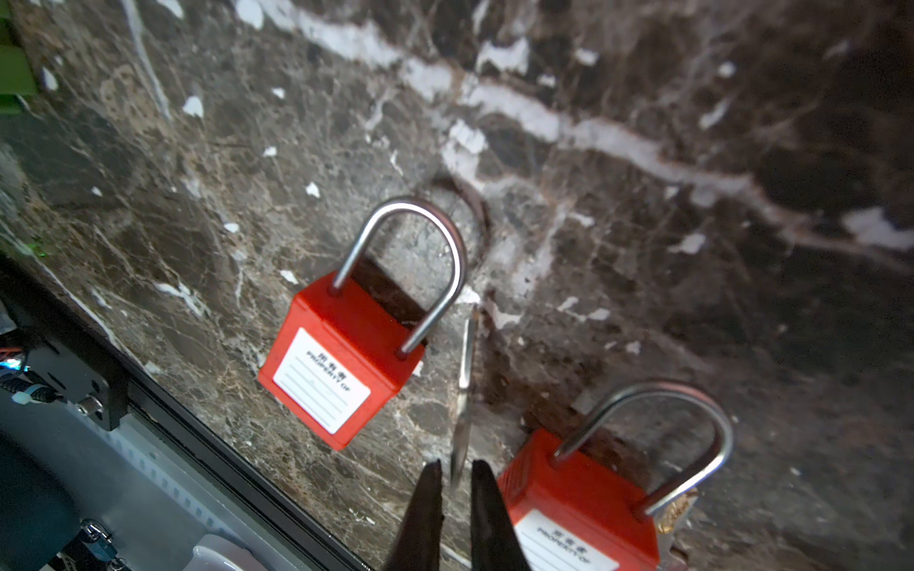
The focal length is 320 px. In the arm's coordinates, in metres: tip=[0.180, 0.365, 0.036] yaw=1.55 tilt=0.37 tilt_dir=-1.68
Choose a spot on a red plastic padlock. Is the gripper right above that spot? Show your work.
Red plastic padlock: pixel (344, 358)
Where the gripper would land: (466, 435)
Offset right in the picture ≈ -0.033 m
Offset up in the picture ≈ 0.031 m
Picture right, in the arm's axes = (cos(yaw), sin(yaw)) = (cos(1.55), sin(1.55)) = (0.021, 1.000)
Picture up, in the arm's axes = (-sin(yaw), cos(yaw)) = (-1.000, 0.021)
Move = offset right × picture right + offset up × picture up = -0.033 × (0.021, 1.000) + 0.031 × (-1.000, 0.021) = (-0.032, -0.032) m
Target = tip + move = (0.180, 0.365) + (-0.032, -0.032) = (0.148, 0.333) m
Distance to move = √((-0.032)² + (-0.032)²) = 0.045 m
Lined up (within 0.02 m)? 0.045 ≥ 0.02, so no
